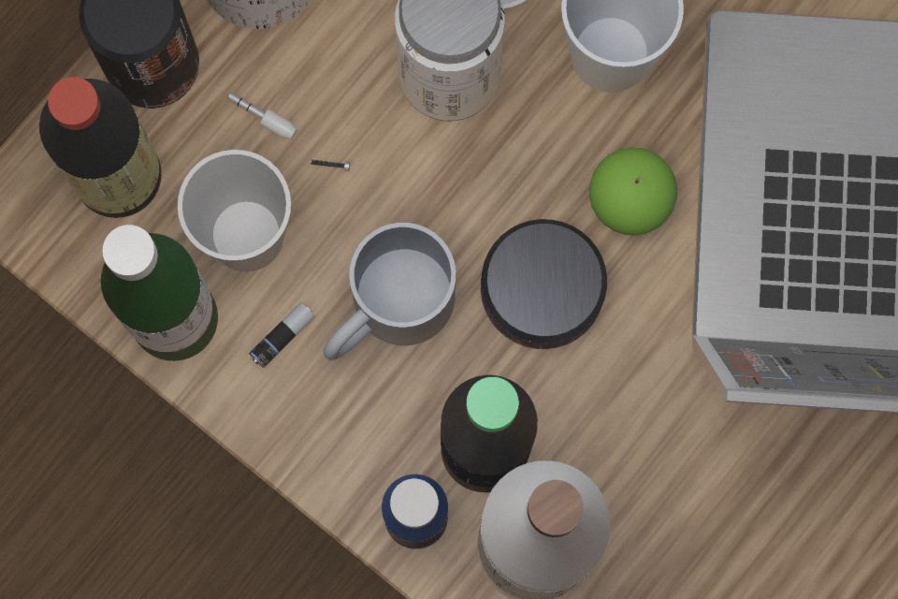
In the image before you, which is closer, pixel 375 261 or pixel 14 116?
pixel 375 261

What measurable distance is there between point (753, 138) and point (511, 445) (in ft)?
1.066

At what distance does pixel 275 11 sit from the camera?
154.6 cm

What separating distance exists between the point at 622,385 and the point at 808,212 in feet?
0.572

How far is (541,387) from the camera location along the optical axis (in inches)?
60.56

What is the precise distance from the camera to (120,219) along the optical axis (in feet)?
5.112

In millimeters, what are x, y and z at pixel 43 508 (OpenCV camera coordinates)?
(-401, 207, 2235)

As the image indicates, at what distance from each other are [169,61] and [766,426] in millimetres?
470

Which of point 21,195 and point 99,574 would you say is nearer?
point 21,195

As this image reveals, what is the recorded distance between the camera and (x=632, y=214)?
1.511m

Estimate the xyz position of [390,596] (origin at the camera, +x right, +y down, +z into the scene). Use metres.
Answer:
(-0.058, 0.292, 2.221)

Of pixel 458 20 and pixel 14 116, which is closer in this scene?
pixel 458 20

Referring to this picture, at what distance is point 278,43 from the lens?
158.1cm

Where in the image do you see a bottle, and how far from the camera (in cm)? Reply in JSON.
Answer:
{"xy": [542, 531], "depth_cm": 122.0}

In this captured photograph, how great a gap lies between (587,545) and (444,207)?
336 millimetres

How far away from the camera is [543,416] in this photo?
1.535 m

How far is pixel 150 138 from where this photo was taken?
5.146 ft

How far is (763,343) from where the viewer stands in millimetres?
1511
